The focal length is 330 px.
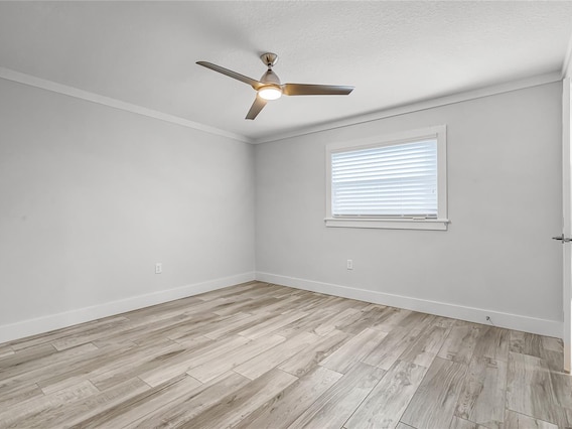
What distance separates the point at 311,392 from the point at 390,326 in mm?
1400

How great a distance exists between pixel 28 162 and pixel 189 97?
1631 millimetres

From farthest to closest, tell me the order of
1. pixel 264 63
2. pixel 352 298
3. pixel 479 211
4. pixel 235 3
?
1. pixel 352 298
2. pixel 479 211
3. pixel 264 63
4. pixel 235 3

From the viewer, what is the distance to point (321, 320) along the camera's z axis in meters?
3.49

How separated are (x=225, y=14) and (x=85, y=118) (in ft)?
7.08

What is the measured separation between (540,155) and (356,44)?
202 cm

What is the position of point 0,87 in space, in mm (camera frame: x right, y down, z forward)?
(-2522, -1126, 2994)

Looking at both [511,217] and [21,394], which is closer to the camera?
[21,394]

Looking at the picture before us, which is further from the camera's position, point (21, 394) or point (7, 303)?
point (7, 303)

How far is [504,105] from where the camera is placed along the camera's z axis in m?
3.22

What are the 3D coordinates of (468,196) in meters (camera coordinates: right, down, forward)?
(1.89, -0.18, 3.43)

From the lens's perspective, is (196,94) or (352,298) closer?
(196,94)

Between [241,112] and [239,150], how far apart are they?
3.89ft

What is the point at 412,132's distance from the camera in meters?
3.78

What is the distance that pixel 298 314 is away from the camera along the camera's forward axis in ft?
12.1

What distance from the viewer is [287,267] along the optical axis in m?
5.05

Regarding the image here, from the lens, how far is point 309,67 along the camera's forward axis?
2.90m

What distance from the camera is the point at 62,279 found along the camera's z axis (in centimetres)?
333

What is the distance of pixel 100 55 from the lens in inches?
108

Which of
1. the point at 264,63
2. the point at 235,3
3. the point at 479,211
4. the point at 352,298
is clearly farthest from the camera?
the point at 352,298

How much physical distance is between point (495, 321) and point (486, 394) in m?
1.37

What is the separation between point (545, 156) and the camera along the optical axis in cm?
302

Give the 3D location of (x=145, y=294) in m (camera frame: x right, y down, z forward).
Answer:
(-1.67, 0.95, 4.00)
